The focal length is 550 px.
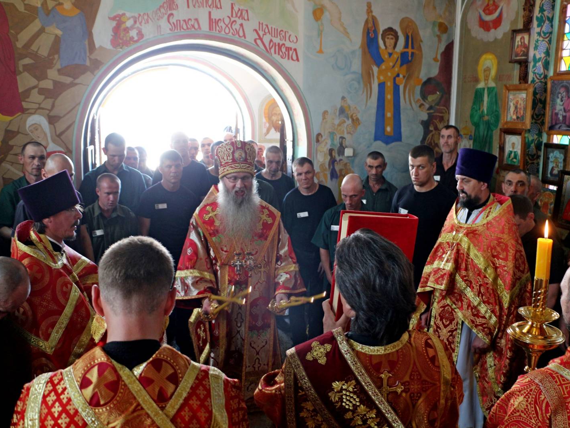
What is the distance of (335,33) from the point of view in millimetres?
7827

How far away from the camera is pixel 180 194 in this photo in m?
5.45

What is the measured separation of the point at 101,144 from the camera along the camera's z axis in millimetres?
14391

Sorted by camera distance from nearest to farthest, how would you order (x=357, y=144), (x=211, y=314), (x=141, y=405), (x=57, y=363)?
(x=141, y=405) → (x=57, y=363) → (x=211, y=314) → (x=357, y=144)

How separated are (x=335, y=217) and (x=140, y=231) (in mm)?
1831

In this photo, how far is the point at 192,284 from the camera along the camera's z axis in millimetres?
3612

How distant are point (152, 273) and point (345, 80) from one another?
6.80 m

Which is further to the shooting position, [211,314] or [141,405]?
[211,314]

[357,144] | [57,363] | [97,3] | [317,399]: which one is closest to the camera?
[317,399]

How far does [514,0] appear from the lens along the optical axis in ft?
24.0

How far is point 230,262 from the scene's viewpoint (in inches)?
151

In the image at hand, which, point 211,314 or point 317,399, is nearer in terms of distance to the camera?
point 317,399

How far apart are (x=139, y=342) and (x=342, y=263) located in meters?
0.73

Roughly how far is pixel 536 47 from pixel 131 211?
5414 millimetres

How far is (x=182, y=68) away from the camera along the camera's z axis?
44.8 feet

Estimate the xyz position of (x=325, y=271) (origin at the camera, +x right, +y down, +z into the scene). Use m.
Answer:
(0.38, 0.54, 5.21)

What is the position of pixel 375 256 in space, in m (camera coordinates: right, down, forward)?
(0.31, 0.15, 1.87)

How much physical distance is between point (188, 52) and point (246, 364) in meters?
5.17

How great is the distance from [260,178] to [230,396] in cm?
518

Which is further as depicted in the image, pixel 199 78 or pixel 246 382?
pixel 199 78

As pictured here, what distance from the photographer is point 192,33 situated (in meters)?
6.96

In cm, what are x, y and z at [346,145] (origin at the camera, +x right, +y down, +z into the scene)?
(91, -101, 815)

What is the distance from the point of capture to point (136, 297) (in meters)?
1.62
